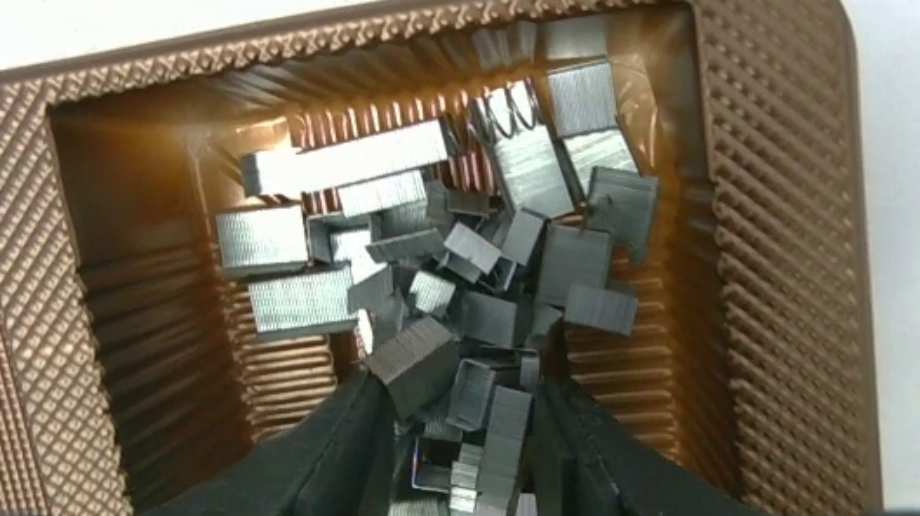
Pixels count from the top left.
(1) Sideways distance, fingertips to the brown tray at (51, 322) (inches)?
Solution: left by 2.5 in
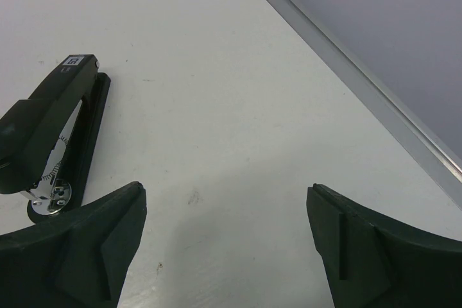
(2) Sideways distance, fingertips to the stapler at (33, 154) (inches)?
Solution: left by 4.6 in
